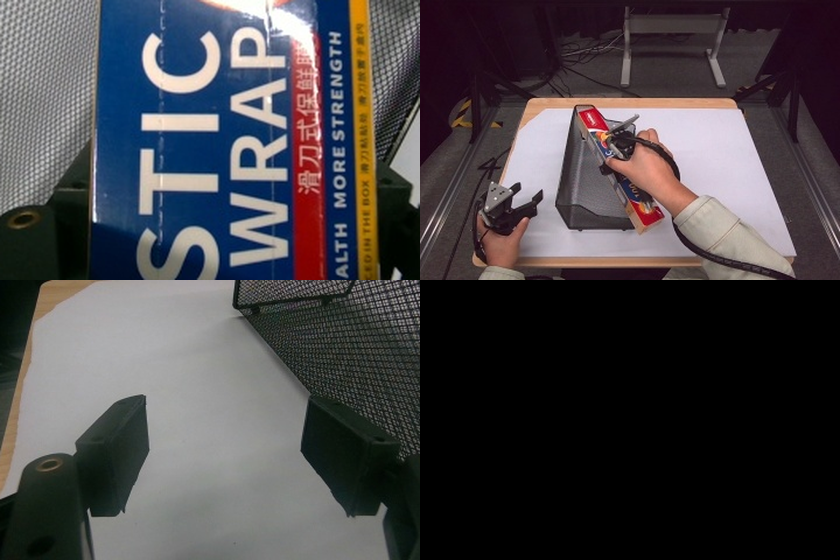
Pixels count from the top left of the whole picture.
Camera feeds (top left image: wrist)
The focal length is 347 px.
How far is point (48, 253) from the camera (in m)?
0.062
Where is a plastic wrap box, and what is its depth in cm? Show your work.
Location: (225, 145)
Endpoints: (94, 127), (372, 127)
Apparent span = 372 - 94 = 278 px
Real span ~ 5.8 cm
Depth = focal length * real span / apparent span = 347 * 5.8 / 278 = 7.2 cm
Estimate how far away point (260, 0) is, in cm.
7.3
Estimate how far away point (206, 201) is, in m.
0.070
